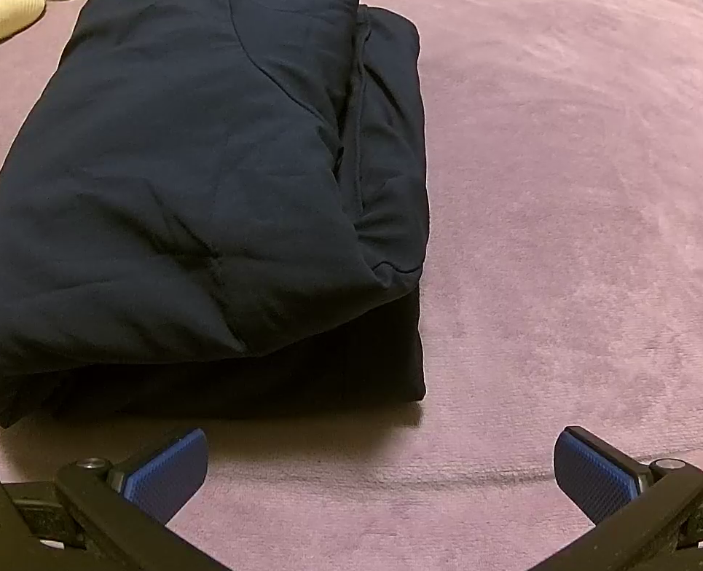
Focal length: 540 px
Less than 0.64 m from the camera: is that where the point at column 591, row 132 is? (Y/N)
Y

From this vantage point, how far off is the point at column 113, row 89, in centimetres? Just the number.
26.6

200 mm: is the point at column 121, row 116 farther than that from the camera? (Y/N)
Y

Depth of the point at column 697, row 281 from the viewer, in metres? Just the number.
0.302

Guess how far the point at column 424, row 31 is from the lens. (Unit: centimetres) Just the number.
47.7

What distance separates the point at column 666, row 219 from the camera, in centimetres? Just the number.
33.4

